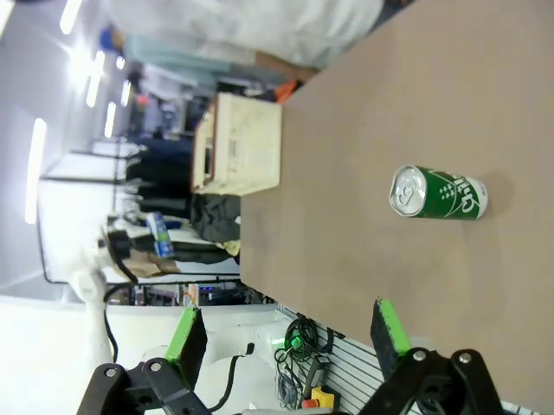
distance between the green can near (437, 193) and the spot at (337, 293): 39.2 centimeters
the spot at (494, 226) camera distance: 32.3 centimeters
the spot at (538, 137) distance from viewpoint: 26.3 centimeters
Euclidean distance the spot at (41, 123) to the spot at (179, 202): 171.1 centimeters
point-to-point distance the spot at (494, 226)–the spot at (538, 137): 12.5 centimeters
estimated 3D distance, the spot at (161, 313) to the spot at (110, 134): 204.4 centimeters
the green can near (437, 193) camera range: 28.8 centimeters
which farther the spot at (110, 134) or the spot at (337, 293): The spot at (110, 134)
